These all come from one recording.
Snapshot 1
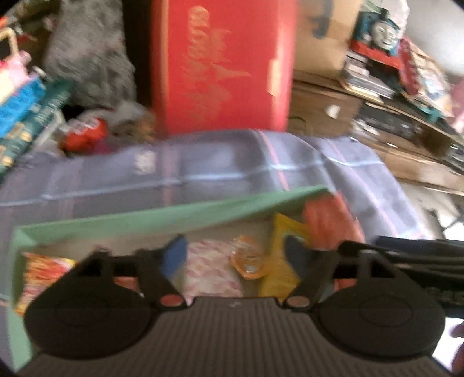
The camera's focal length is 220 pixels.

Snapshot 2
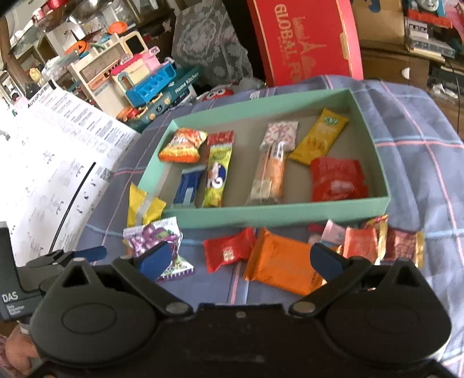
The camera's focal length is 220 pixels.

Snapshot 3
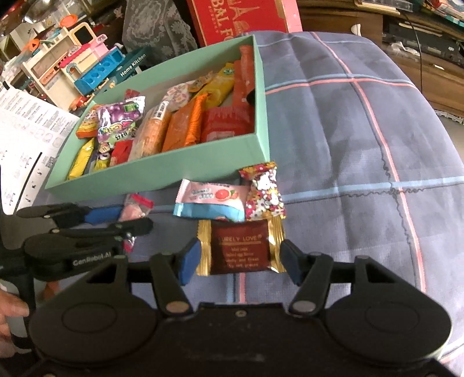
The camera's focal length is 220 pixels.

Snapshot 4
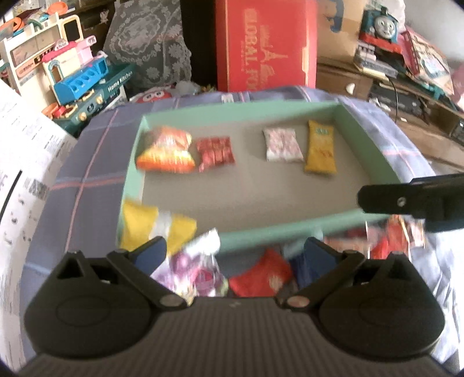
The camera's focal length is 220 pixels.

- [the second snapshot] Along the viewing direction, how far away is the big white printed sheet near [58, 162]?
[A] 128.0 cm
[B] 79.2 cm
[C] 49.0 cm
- C
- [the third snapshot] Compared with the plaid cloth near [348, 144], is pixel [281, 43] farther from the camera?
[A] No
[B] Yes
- B
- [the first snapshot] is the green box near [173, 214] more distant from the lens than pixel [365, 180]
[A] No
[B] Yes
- A
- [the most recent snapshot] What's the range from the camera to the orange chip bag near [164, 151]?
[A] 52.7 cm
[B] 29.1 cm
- B
